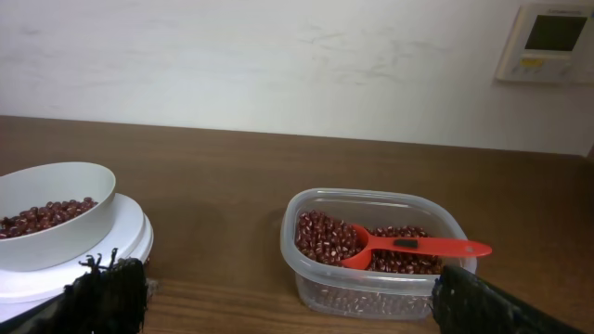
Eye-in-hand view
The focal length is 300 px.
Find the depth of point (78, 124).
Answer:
about 62.2 centimeters
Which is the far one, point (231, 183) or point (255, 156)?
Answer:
point (255, 156)
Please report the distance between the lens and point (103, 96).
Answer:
about 61.3 centimeters
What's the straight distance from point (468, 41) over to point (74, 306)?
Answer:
about 63.3 centimeters
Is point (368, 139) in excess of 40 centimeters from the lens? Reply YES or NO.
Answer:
YES
